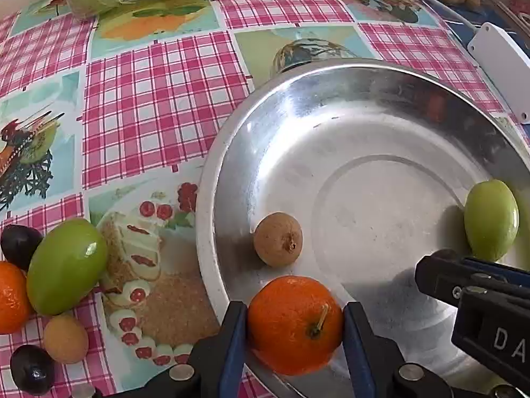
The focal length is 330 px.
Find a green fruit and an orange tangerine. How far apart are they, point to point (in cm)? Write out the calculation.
Green fruit: pixel (66, 266), depth ~ 12.7 cm
Orange tangerine: pixel (294, 324), depth ~ 10.7 cm
Difference across the image ~ 10.8 cm
Depth difference = 12.7 - 10.7 = 2.0 cm
Total distance = sqrt(difference across the image**2 + depth difference**2) = sqrt(10.8**2 + 2.0**2) = 11.0 cm
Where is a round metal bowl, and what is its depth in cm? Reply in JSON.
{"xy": [293, 117], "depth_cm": 19.6}
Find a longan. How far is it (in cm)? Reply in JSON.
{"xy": [65, 337], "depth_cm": 12.4}
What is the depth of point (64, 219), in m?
0.16
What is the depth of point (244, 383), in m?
0.15
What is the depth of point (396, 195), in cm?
20.3
